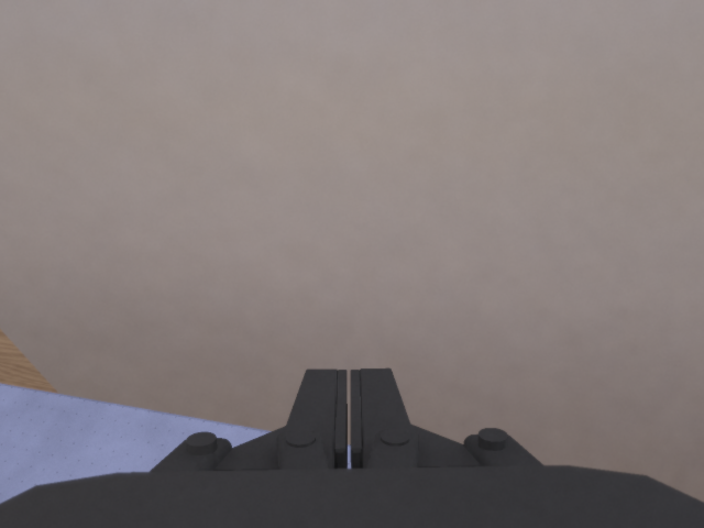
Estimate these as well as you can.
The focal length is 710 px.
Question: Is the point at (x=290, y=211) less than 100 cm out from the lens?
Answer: yes

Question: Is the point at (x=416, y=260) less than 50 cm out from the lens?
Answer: no

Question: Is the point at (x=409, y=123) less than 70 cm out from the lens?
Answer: yes

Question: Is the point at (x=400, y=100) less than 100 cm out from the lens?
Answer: yes

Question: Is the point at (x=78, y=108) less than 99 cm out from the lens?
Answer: yes

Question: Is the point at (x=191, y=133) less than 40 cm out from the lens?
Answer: no

